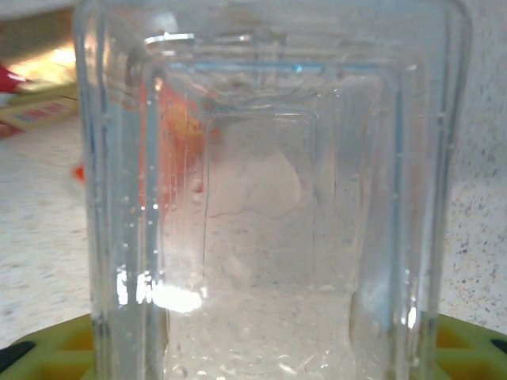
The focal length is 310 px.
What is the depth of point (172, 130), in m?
0.23
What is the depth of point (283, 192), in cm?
23.0
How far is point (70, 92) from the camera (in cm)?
21.2
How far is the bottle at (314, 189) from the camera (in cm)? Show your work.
Actual size ≈ 27.4 cm
Opposite edges: (86, 189), (447, 189)
Size in the image = 447 − 86 = 361 px
Distance from the camera = focal length × actual size ÷ size in the image = 310 × 27.4 ÷ 361 = 23.5 cm
